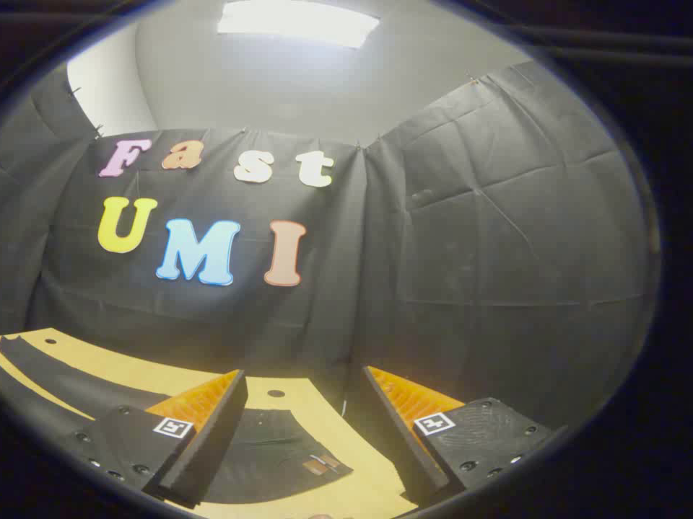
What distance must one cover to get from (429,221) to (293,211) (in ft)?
1.984

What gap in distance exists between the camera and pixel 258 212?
956 millimetres

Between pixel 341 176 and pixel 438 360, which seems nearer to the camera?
pixel 438 360

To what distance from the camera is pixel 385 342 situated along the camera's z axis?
76.2 centimetres

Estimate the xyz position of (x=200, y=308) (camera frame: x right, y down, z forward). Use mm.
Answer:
(-568, 223, 758)

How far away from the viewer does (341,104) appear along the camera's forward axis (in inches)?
65.50

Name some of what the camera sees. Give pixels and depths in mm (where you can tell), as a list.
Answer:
- table [288,396]: 593 mm
- jeans [266,454]

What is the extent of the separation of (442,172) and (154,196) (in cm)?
125.2

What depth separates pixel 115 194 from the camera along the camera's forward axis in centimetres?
70.6

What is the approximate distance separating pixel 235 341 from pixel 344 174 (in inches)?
41.31

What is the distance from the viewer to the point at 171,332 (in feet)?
2.250

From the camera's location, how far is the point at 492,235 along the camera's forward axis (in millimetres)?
521

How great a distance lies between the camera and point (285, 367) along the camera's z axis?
2.837 ft

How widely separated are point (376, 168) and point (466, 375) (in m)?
1.040

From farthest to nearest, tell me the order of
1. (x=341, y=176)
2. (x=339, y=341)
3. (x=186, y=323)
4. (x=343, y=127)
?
(x=343, y=127) → (x=341, y=176) → (x=339, y=341) → (x=186, y=323)

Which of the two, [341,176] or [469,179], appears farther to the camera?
[341,176]

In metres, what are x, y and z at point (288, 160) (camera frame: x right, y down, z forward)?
(-0.286, -0.602, 1.095)

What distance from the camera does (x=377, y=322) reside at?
0.832m
